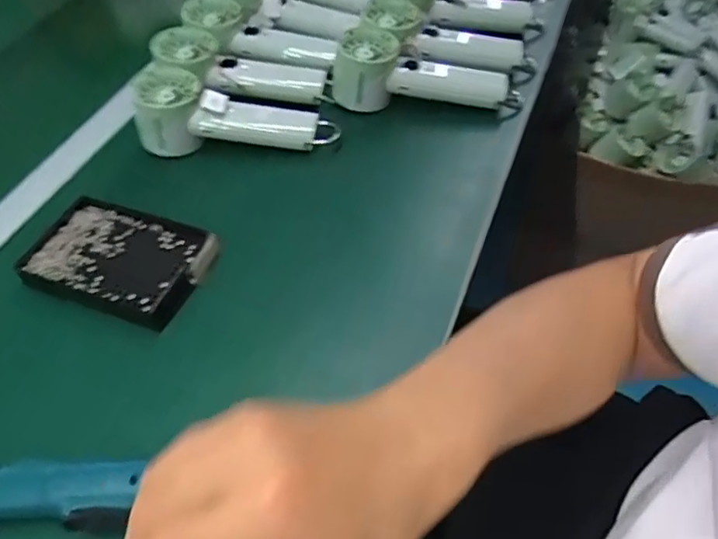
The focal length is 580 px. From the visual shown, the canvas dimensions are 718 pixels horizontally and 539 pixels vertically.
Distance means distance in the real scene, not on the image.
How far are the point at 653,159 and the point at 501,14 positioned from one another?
0.461 m

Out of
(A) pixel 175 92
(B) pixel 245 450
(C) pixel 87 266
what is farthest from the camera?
(A) pixel 175 92

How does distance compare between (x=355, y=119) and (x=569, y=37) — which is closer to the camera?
(x=355, y=119)

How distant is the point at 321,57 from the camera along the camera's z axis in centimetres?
62.7

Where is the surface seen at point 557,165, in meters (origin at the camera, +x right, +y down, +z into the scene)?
(0.344, -0.180, 0.999)

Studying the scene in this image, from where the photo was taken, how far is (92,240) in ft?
1.599

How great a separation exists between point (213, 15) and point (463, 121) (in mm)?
303

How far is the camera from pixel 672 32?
1140mm

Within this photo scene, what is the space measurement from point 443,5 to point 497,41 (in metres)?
0.071

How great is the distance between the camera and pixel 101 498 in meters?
0.333

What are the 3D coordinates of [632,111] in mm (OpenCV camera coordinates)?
(485, -280, 1024)

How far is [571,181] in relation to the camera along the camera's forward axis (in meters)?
1.030

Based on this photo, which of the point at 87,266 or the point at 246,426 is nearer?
the point at 246,426

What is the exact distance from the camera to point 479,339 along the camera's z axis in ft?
1.161

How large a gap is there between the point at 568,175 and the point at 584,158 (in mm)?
39

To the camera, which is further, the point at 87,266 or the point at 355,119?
the point at 355,119

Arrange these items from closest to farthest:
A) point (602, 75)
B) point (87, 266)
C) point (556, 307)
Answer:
point (556, 307)
point (87, 266)
point (602, 75)

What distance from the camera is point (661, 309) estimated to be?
350 millimetres

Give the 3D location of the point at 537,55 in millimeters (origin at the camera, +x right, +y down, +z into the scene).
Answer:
(202, -242, 653)

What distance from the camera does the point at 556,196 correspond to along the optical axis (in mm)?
1049

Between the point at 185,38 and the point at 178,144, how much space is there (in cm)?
12.9

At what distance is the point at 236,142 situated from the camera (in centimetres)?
56.9

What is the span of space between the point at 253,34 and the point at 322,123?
0.164 m
